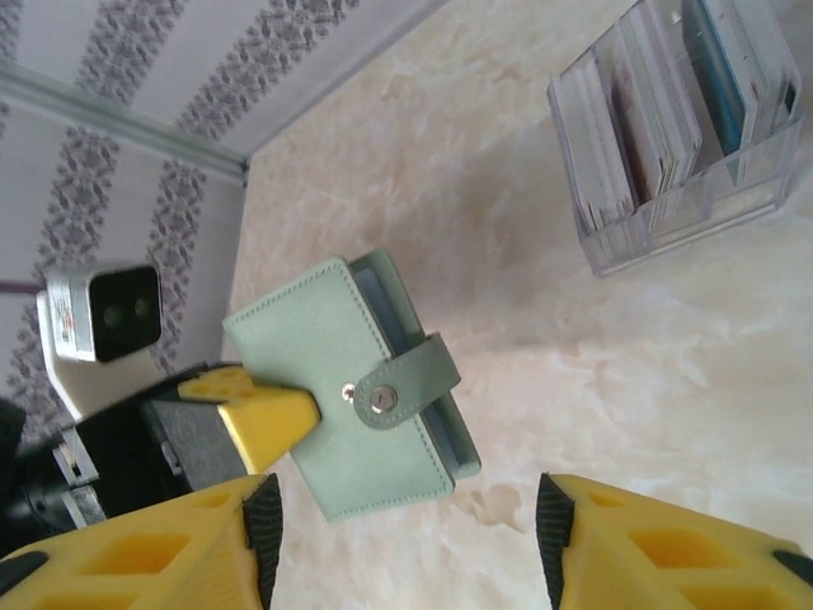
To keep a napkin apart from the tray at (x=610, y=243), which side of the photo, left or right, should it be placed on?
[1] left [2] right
[1] left
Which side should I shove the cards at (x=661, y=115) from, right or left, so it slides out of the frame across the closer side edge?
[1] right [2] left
[2] left
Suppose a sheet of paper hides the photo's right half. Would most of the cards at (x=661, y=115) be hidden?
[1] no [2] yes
[2] yes
